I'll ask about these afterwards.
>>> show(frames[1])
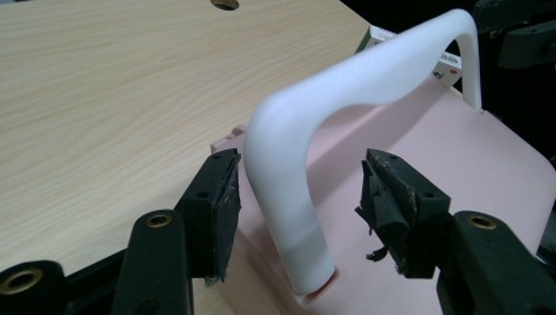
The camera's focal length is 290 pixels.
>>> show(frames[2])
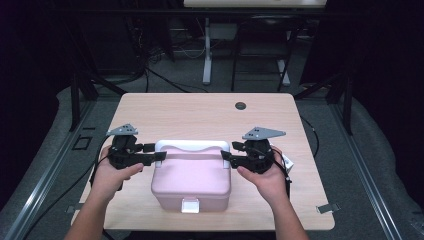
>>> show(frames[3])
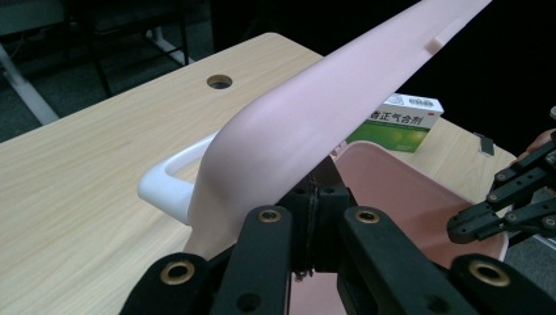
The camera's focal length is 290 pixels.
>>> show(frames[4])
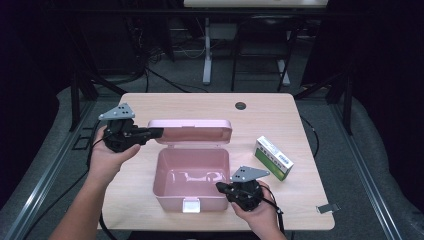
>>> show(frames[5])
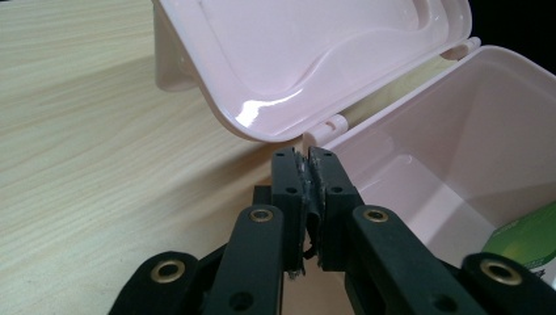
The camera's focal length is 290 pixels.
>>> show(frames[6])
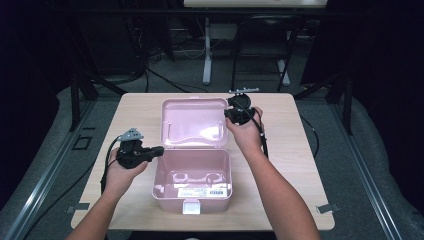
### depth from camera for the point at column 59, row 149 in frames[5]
23 cm

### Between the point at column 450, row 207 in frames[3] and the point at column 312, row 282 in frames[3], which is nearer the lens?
the point at column 450, row 207 in frames[3]

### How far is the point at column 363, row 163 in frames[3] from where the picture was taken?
31 cm

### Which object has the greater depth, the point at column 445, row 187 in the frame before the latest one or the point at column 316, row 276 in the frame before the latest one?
the point at column 445, row 187 in the frame before the latest one

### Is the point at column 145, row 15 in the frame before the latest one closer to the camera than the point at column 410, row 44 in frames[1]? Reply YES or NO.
NO

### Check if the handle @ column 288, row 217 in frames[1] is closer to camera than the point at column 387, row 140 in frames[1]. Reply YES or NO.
YES

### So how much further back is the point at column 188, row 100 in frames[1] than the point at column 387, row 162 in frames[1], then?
25 cm

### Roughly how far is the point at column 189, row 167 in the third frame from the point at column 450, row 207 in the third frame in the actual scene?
33 cm

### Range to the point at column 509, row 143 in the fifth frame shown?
22 cm

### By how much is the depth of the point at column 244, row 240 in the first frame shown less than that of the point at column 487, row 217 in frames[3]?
12 cm

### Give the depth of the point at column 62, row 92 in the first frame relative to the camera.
31 cm

